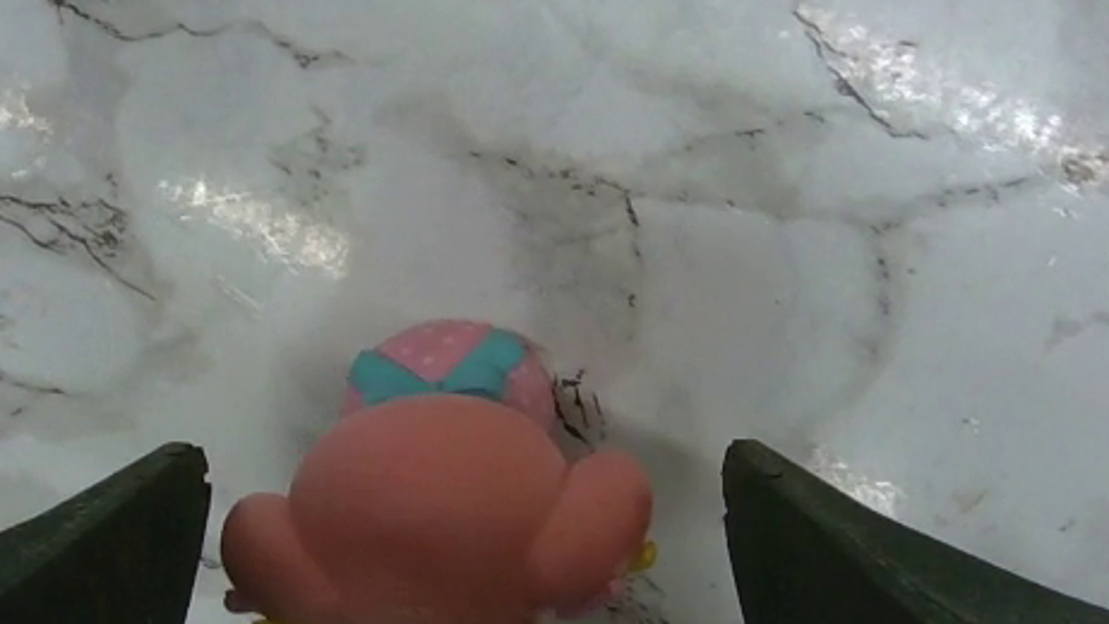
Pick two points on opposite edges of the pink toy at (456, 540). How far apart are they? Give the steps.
True span ≈ 3.8 cm
Endpoints: (327, 433), (546, 616)
Apparent span = √((546 − 327)² + (616 − 433)²) = 285 px
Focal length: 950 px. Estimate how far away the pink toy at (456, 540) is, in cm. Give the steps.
Depth = focal length × true span / apparent span = 950 × 3.8 / 285 = 12.7 cm
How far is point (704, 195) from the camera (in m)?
0.155
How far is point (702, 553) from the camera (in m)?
0.172
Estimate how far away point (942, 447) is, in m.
0.161
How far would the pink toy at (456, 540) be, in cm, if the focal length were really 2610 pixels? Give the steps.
Depth = focal length × true span / apparent span = 2610 × 3.8 / 285 = 34.8 cm
